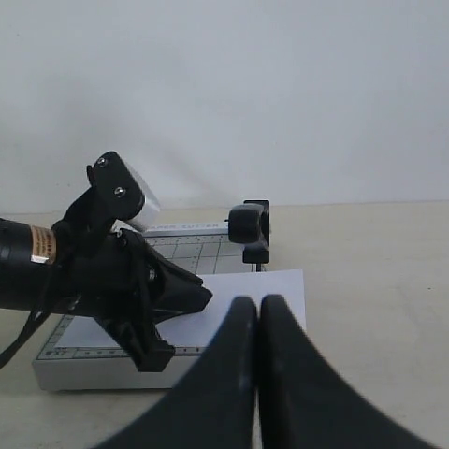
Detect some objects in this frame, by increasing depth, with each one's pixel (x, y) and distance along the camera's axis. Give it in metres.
1. white paper sheet: [195, 329], 0.397 m
2. gray rectangular box: [198, 248], 0.522 m

